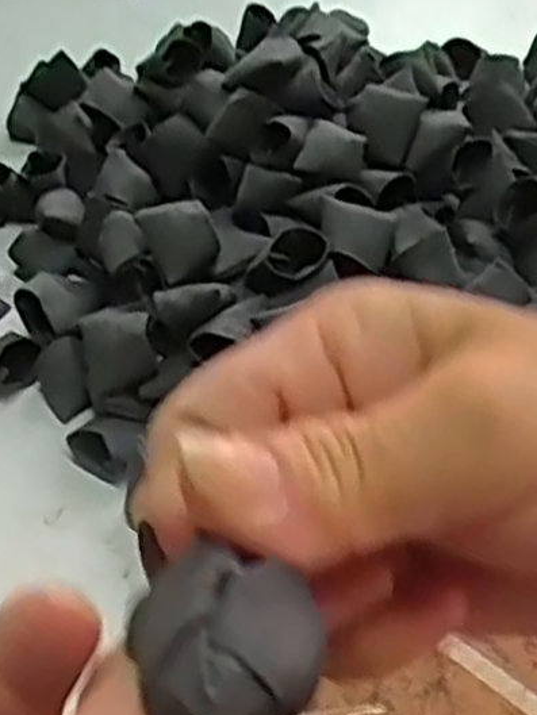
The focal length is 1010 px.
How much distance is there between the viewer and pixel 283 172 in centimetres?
56.8

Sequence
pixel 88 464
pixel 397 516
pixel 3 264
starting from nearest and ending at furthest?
1. pixel 397 516
2. pixel 88 464
3. pixel 3 264

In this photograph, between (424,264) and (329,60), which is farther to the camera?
(329,60)

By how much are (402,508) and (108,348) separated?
36.4 centimetres

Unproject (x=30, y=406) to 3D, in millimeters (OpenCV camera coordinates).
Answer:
(-127, 26, 542)

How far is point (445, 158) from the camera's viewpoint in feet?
1.882

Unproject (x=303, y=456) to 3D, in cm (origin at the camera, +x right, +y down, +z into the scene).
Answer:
(0.5, 1.5, 15.4)

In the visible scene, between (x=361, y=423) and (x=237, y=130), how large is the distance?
0.457m

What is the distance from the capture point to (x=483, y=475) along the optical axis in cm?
15.2

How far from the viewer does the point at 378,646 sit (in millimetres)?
180

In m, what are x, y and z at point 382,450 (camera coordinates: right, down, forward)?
(0.017, 0.014, 0.153)

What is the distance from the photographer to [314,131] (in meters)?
0.580

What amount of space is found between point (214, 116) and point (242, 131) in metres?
0.021

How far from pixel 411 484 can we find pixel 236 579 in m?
0.032

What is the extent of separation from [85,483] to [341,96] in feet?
0.935

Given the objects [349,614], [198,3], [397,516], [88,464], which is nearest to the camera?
[397,516]

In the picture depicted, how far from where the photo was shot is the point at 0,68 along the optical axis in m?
0.825

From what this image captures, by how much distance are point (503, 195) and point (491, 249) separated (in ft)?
0.133

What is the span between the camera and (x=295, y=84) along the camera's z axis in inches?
23.36

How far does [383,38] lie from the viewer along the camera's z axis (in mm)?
895

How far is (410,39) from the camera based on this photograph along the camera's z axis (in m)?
0.874

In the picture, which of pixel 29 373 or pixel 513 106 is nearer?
pixel 29 373

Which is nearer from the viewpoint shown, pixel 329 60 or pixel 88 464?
pixel 88 464
